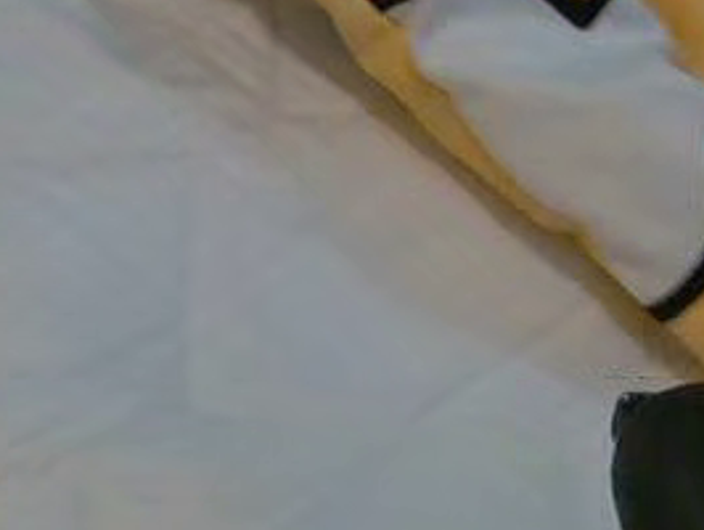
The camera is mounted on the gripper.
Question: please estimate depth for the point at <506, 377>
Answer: The point at <506, 377> sits about 29.3 centimeters away.

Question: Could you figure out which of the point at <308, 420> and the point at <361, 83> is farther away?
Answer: The point at <361, 83> is deeper.

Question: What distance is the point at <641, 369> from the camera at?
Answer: The depth is 29.7 centimeters.

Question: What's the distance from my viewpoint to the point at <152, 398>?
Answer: Depth: 28.0 centimeters.

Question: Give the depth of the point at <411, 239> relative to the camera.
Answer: The depth is 32.3 centimeters.

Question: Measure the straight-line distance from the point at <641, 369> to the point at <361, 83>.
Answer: Looks like 13.5 centimeters.

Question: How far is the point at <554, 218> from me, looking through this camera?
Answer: Estimated at 30.5 centimeters.

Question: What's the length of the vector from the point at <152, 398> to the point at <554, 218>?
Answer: About 11.9 centimeters apart.

